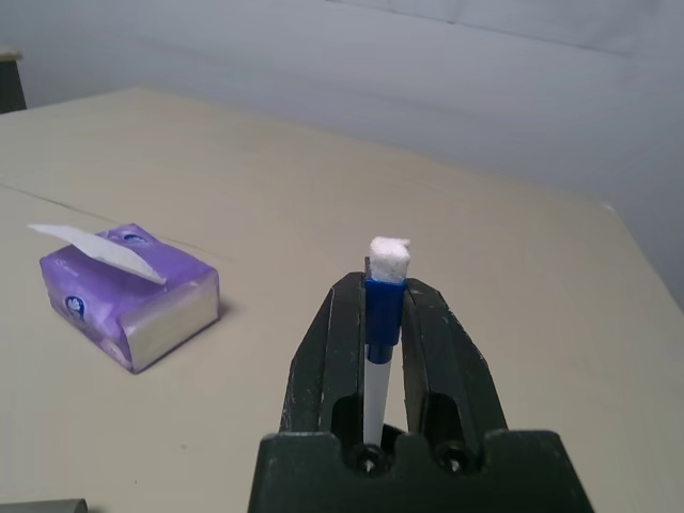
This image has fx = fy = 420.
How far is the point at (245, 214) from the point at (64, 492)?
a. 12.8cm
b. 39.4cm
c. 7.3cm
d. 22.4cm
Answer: b
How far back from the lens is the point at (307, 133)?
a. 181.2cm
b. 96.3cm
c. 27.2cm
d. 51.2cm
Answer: b
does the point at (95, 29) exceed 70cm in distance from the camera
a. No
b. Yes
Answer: b
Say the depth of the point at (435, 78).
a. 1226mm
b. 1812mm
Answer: a
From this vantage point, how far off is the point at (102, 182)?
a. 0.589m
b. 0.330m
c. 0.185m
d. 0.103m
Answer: a
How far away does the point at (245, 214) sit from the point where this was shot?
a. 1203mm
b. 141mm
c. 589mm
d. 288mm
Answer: c
